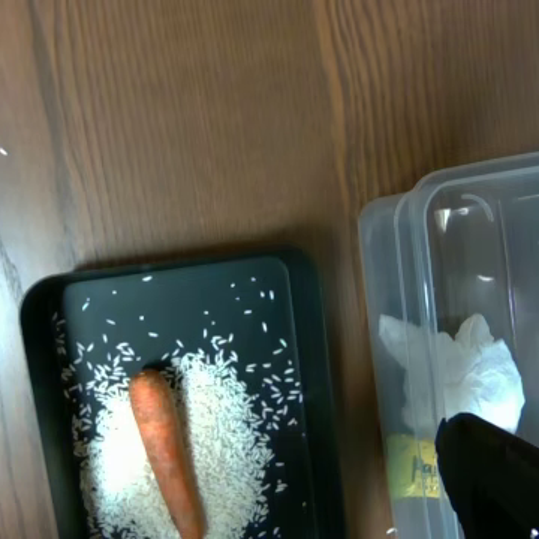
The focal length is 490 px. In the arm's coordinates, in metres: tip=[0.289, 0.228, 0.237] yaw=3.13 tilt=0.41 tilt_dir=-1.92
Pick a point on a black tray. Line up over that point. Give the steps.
Black tray: at (184, 289)
Where the gripper would land: (157, 292)
Error right in the picture ≈ 0.019 m
Error up in the picture ≈ 0.002 m
Picture right, in the arm's axes = (cos(yaw), sin(yaw)) = (cos(3.13), sin(3.13)) = (-1.000, 0.012)
Picture up, in the arm's axes = (-sin(yaw), cos(yaw)) = (-0.012, -1.000)
Move = error right * picture right + error up * picture up = 0.019 * (-1.000, 0.012) + 0.002 * (-0.012, -1.000) = (-0.019, -0.002) m
Goal = tip + move = (0.289, 0.228) + (-0.019, -0.002) = (0.270, 0.226) m
Length of the move = sqrt((-0.019)^2 + (-0.002)^2) = 0.019 m
Lined up before moving (within 0.02 m)? 0.019 < 0.02, so yes
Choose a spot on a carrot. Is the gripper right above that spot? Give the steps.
Carrot: at (151, 402)
Where the gripper would land: (157, 292)
Error right in the picture ≈ -0.004 m
Error up in the picture ≈ -0.069 m
Picture right, in the arm's axes = (cos(yaw), sin(yaw)) = (cos(3.13), sin(3.13)) = (-1.000, 0.012)
Picture up, in the arm's axes = (-sin(yaw), cos(yaw)) = (-0.012, -1.000)
Move = error right * picture right + error up * picture up = -0.004 * (-1.000, 0.012) + (-0.069) * (-0.012, -1.000) = (0.005, 0.069) m
Goal = tip + move = (0.289, 0.228) + (0.005, 0.069) = (0.294, 0.297) m
Length of the move = sqrt(0.005^2 + 0.069^2) = 0.069 m
Lined up (within 0.02 m)? 0.069 >= 0.02, so no
